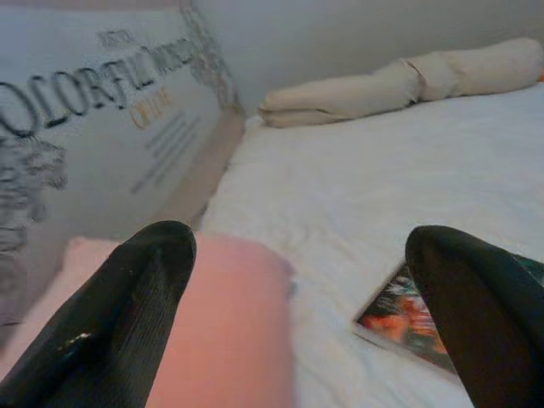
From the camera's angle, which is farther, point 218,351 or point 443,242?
point 218,351

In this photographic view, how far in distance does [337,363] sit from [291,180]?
476mm

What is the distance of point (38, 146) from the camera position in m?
0.404

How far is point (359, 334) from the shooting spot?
382 millimetres

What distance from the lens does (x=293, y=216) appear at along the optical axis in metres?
0.648

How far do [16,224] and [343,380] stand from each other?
36.2 centimetres

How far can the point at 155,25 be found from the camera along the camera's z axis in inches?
32.35

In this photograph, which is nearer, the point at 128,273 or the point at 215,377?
the point at 128,273

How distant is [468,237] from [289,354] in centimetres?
25.0

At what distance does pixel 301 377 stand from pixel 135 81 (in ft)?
1.920

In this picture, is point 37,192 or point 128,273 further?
point 37,192

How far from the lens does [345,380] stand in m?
0.340

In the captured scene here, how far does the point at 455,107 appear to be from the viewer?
95.6 centimetres

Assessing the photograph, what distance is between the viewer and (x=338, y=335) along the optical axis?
1.273 feet

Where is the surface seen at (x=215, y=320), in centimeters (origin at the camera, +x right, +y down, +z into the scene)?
(-4.5, 9.1, 26.8)

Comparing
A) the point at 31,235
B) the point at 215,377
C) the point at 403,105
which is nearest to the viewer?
the point at 215,377

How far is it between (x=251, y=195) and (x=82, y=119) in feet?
1.190

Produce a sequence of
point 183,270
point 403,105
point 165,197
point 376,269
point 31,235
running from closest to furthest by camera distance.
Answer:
point 183,270
point 31,235
point 376,269
point 165,197
point 403,105

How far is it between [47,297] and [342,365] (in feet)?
0.958

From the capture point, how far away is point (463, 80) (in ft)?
3.405

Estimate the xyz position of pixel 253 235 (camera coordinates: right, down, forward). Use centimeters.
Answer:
(-3.7, 5.9, 61.6)

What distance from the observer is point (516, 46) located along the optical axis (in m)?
1.015

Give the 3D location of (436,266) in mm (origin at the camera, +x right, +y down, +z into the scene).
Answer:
(41, 16, 88)
